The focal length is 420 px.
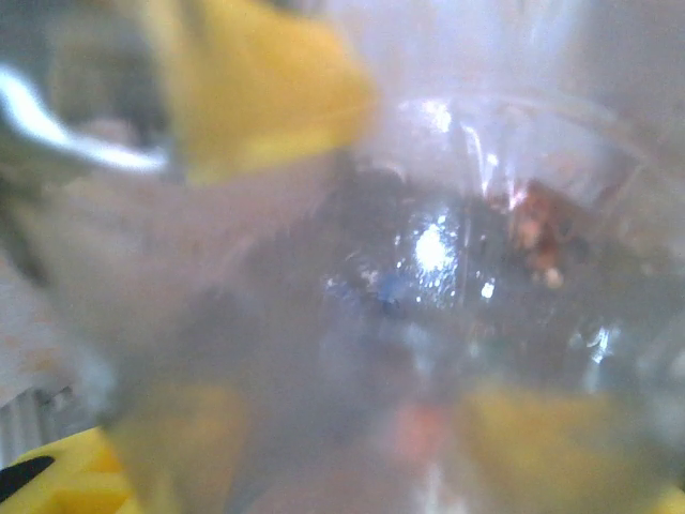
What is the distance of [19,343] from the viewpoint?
67.1 centimetres

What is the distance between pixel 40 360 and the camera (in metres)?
0.700

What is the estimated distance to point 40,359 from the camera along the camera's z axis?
0.699 m

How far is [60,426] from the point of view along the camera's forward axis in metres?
0.624

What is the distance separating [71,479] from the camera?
5.8 centimetres

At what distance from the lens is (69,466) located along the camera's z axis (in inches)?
2.38

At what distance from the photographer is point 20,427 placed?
0.645m
